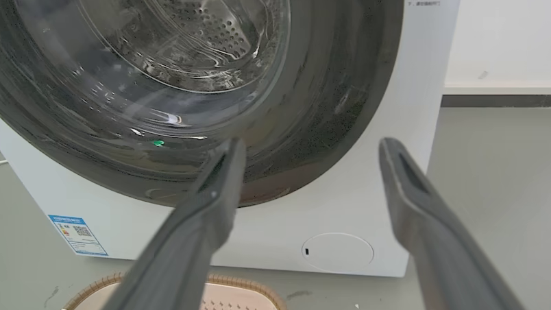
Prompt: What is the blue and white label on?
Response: The label is on the lower left of the washing machine's front.

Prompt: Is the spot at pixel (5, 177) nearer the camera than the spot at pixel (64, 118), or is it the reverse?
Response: I'd say the spot at pixel (64, 118).

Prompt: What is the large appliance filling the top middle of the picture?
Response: It is a front-loading washing machine.

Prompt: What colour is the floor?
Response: Grey.

